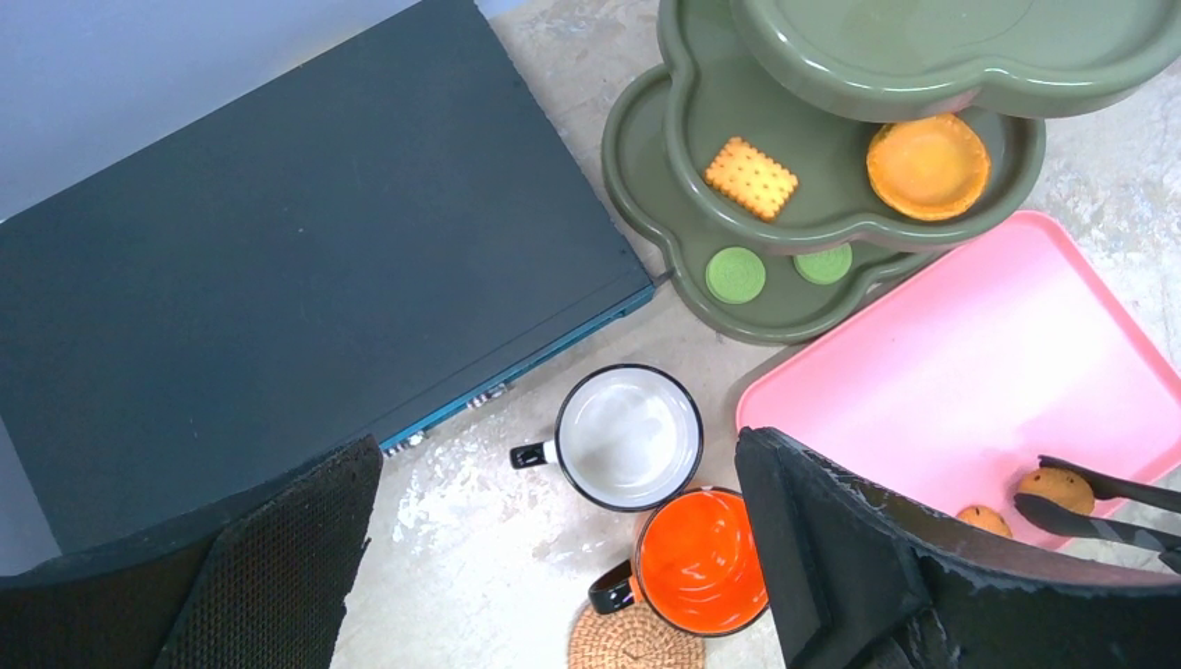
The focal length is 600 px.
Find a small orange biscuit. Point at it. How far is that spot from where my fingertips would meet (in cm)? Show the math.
Where the fingertips would meet: pixel (567, 442), depth ≈ 14.8 cm
Small orange biscuit: pixel (752, 180), depth ≈ 33.4 cm
Forward = object depth − fingertip depth = 33.4 − 14.8 = 18.6 cm
Right of the fingertips ≈ 9.3 cm
Down from the fingertips ≈ -11.4 cm
Total distance = √(forward² + right² + down²) = √(18.6² + 9.3² + (-11.4)²) = 23.7 cm
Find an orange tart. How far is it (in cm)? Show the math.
Pixel: (928, 163)
Edges: (871, 181), (990, 158)
Size in pixels = √((990 − 871)² + (181 − 158)²) = 121 px
Real size ≈ 6.6 cm
Depth = focal length × real size / size in pixels = 600 × 6.6 / 121 = 32.7 cm
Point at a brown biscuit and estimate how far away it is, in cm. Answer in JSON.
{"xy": [1056, 484], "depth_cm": 43.1}
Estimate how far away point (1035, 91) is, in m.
0.222
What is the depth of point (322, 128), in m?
0.444
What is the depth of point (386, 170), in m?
0.439
